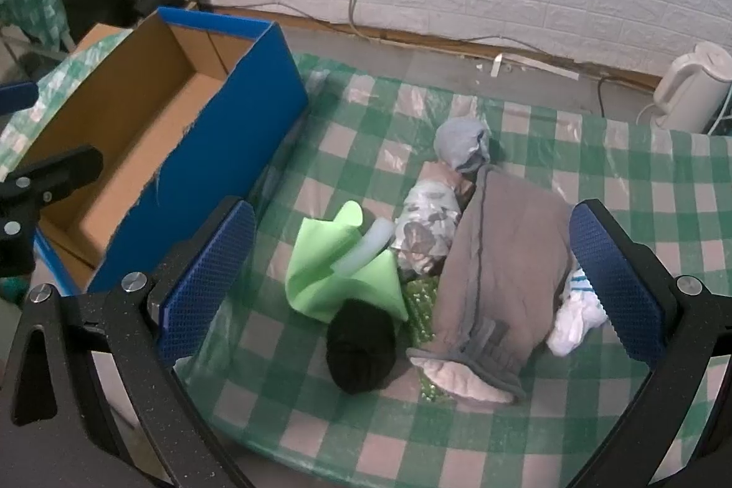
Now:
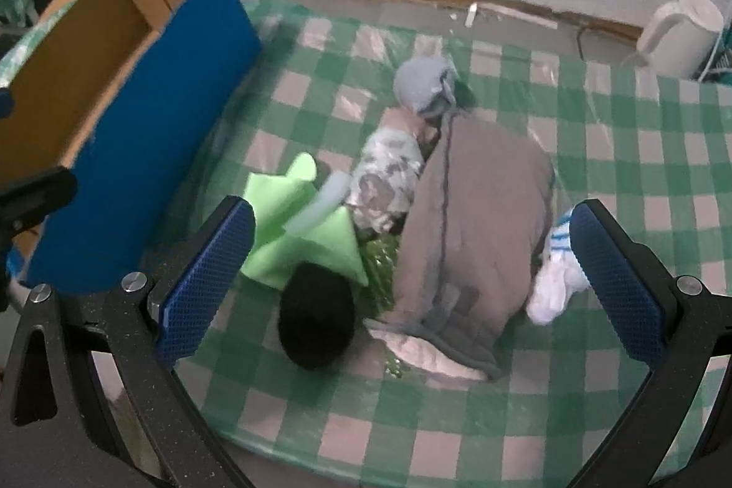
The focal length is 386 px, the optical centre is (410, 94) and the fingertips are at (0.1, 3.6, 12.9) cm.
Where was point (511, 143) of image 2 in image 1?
[537, 195]
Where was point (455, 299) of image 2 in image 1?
[489, 332]
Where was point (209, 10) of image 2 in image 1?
[264, 65]
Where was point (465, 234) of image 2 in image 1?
[497, 276]
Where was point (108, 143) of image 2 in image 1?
[169, 185]
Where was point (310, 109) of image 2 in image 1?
[355, 161]
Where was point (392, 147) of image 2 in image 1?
[433, 198]
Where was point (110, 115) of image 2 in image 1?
[173, 160]
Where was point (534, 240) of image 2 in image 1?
[557, 282]
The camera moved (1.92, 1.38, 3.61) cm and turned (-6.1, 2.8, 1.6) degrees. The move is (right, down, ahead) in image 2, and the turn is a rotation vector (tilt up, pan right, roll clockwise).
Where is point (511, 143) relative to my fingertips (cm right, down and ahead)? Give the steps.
In image 1: (537, 195)
Lens distortion: small
Corrected for the turn = (537, 195) rotated by (6.1, -2.8, -1.6) degrees = (516, 148)
Parallax in x = 516 - 511 = 5 px, too small to triangulate
Estimated depth ≈ 30.9 cm
Right of the camera ≈ 8.3 cm
Down from the camera ≈ 4.0 cm
Offset = (right, down, depth) - fingertips = (8.3, 4.0, 30.9) - (0.1, 3.6, 12.9) = (8.2, 0.4, 18.0) cm
If I closed now, would that point be between the fingertips? no
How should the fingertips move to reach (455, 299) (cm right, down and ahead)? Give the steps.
In image 1: (489, 332)
Lens distortion: too large to triangulate
Estimated depth ≈ 19.8 cm
Right of the camera ≈ 2.5 cm
Down from the camera ≈ 11.8 cm
Offset = (right, down, depth) - fingertips = (2.5, 11.8, 19.8) - (0.1, 3.6, 12.9) = (2.4, 8.2, 6.9) cm
If I closed now, would that point be between the fingertips? no
